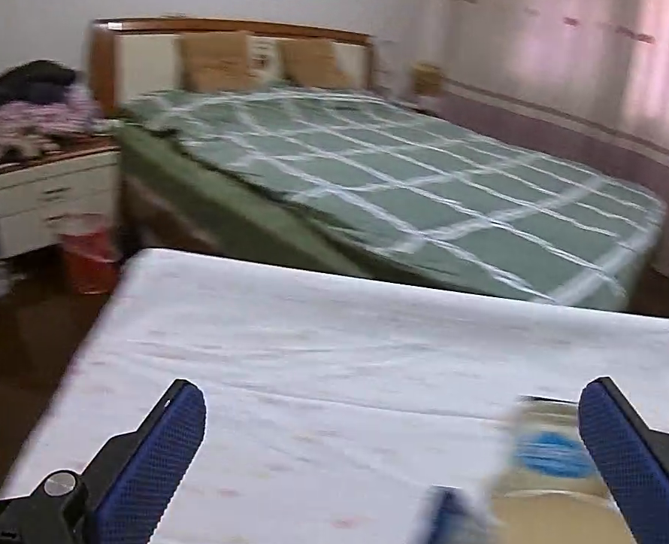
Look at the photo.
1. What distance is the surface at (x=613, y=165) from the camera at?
It's 2513 millimeters away.
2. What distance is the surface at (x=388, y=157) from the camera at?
It's 1702 millimeters away.
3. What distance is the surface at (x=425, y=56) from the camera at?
It's 3328 millimeters away.
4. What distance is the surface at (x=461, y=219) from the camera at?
It's 1192 millimeters away.
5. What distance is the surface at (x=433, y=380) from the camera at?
It's 366 millimeters away.
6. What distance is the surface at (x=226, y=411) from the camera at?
It's 315 millimeters away.
